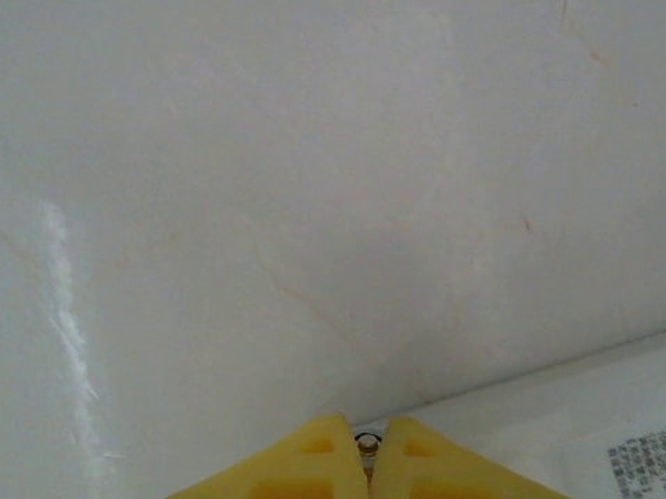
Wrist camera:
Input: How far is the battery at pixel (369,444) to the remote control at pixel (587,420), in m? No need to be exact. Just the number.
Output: 0.05
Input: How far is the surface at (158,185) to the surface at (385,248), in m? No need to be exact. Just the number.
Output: 0.05
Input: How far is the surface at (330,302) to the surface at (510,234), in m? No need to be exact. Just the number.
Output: 0.04
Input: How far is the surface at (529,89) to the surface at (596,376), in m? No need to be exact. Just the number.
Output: 0.06
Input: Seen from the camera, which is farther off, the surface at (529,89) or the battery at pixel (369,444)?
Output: surface at (529,89)
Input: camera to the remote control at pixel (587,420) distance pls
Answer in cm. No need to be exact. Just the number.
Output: 10
